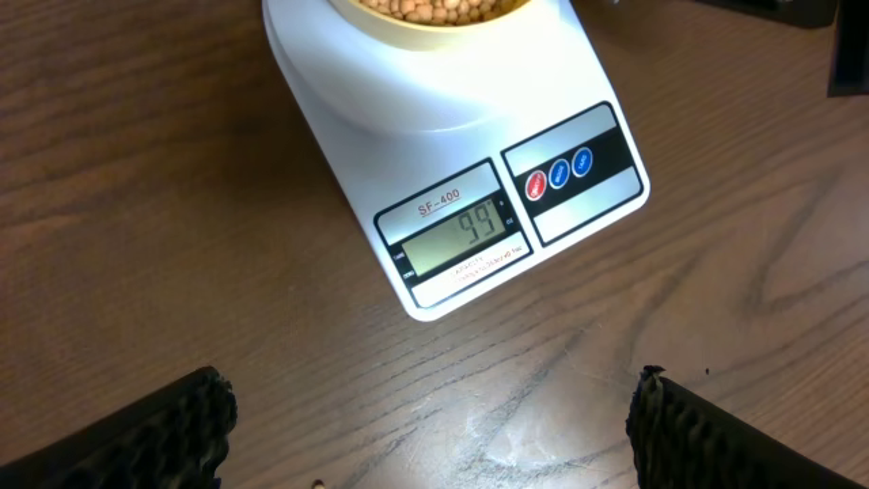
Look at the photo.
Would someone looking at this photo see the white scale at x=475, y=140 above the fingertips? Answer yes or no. Yes
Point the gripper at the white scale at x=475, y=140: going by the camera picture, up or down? up
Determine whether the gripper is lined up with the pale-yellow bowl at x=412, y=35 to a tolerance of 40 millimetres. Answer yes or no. No
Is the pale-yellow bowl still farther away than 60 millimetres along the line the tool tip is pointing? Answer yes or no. Yes
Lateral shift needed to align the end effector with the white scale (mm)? right 19
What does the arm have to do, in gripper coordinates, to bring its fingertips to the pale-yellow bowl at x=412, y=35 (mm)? left 10, up 70, forward 117
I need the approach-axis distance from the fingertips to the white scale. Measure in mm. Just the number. 153
